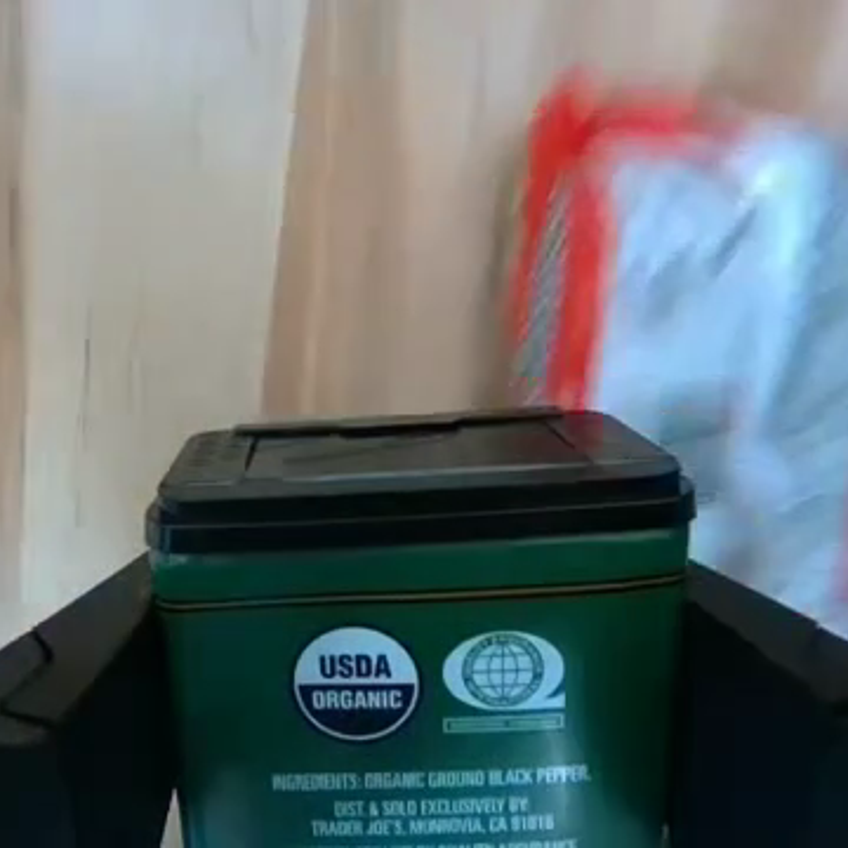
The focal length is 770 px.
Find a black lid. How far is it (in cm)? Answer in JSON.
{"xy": [415, 472], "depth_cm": 7.8}
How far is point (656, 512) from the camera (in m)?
0.07
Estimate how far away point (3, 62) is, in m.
0.12
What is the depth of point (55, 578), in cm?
14.7
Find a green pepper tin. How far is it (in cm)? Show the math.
Pixel: (415, 660)
Endpoints: (161, 628), (679, 628)
Apparent size = 679 - 161 = 518 px
Actual size ≈ 5.3 cm
Depth = focal length * actual size / apparent size = 770 * 5.3 / 518 = 7.9 cm
